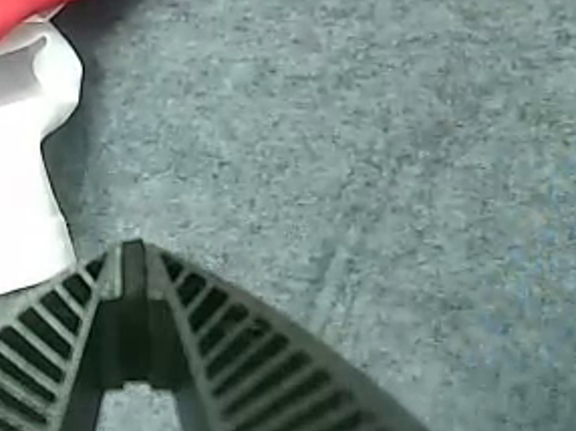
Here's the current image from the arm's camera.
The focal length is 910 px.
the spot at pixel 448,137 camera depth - 13.0 in.
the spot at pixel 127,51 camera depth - 14.4 in.
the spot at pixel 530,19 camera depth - 13.9 in.
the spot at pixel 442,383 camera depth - 11.5 in.
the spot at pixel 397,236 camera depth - 12.4 in.
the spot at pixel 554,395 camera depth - 11.3 in.
